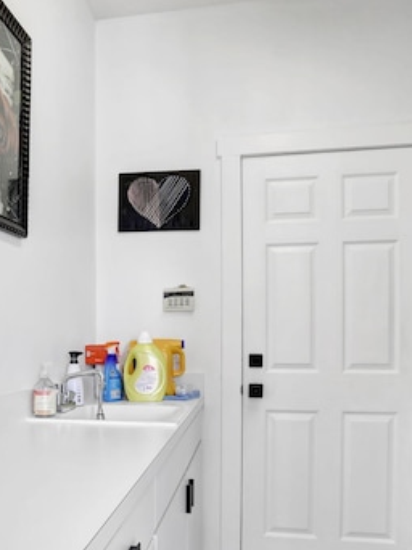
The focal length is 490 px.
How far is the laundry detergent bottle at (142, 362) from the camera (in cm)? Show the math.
Endpoints: (144, 331), (144, 402)
Real span ≈ 30.4 cm
Span in pixels = 402 − 331 = 71 px
Distance from the camera = focal length × real span ÷ span in pixels = 490 × 30.4 ÷ 71 = 209.8 cm
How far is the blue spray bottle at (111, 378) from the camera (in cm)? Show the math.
Endpoints: (113, 348), (112, 402)
Real span ≈ 24.0 cm
Span in pixels = √((113 − 112)² + (402 − 348)²) = 54 px
Distance from the camera = focal length × real span ÷ span in pixels = 490 × 24.0 ÷ 54 = 217.8 cm
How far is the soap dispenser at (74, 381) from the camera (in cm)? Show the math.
Endpoints: (75, 350), (75, 406)
Real span ≈ 22.0 cm
Span in pixels = 406 − 350 = 56 px
Distance from the camera = focal length × real span ÷ span in pixels = 490 × 22.0 ÷ 56 = 192.5 cm
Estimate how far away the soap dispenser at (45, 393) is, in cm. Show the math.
Endpoints: (45, 363), (45, 417)
Real span ≈ 18.2 cm
Span in pixels = 417 − 363 = 54 px
Distance from the camera = focal length × real span ÷ span in pixels = 490 × 18.2 ÷ 54 = 165.1 cm
